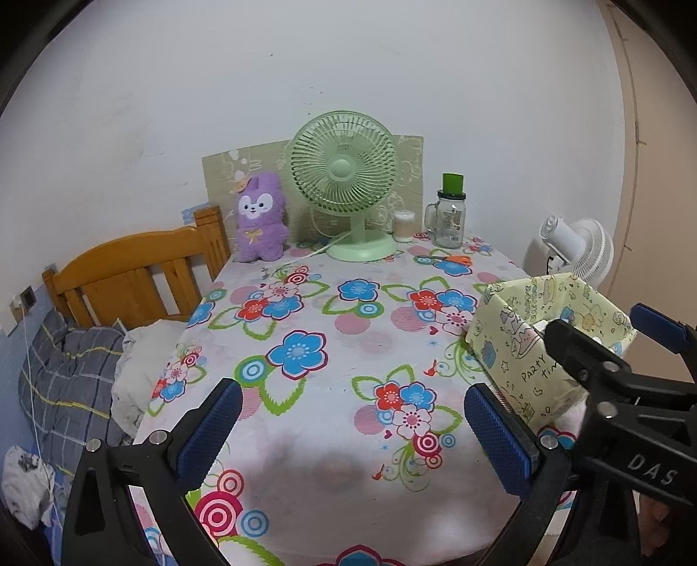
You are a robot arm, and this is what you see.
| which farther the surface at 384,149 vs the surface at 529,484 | surface at 384,149 |
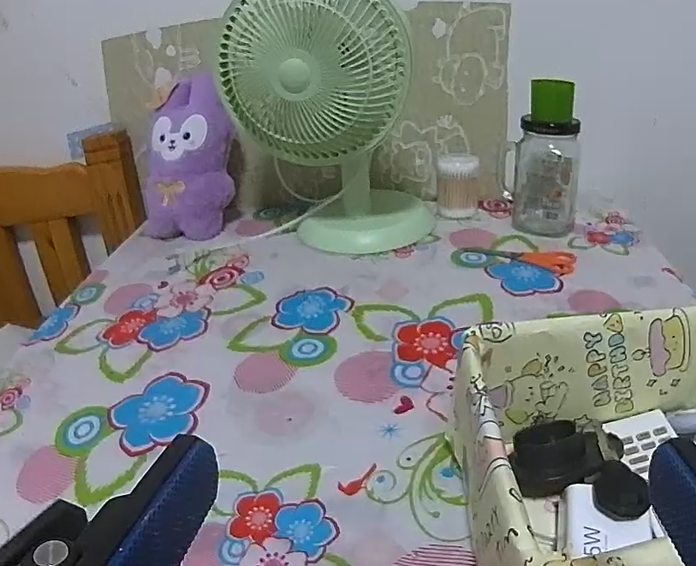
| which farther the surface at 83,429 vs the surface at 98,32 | surface at 98,32 |
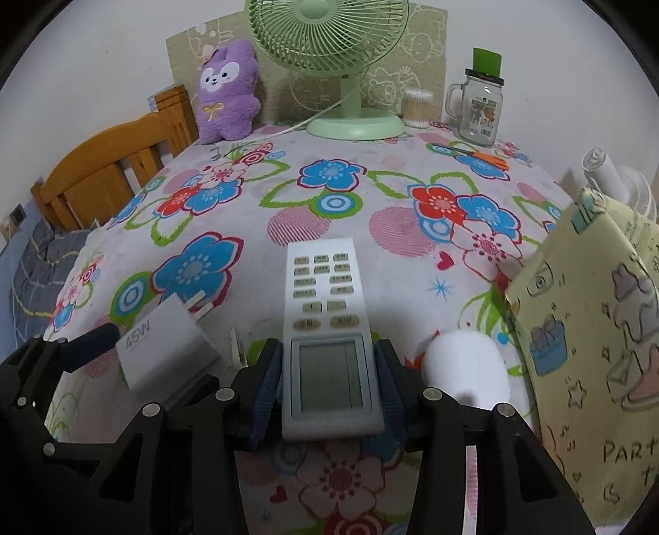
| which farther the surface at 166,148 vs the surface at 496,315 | surface at 166,148 |
